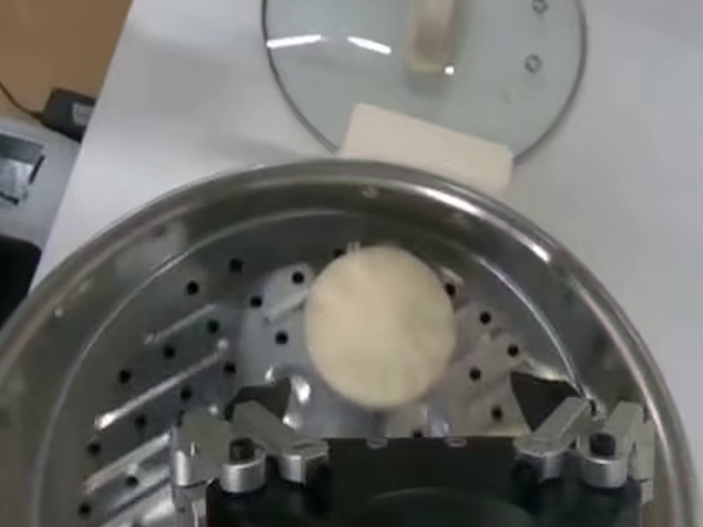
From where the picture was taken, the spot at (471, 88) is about 45 cm away.
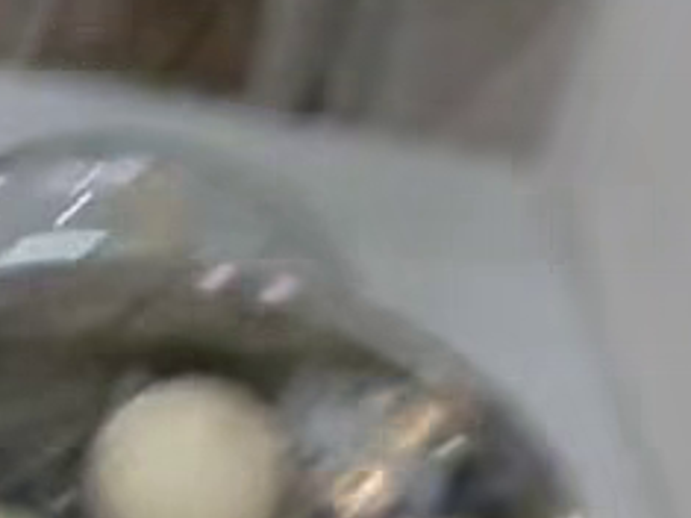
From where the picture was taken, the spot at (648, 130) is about 75 cm away.
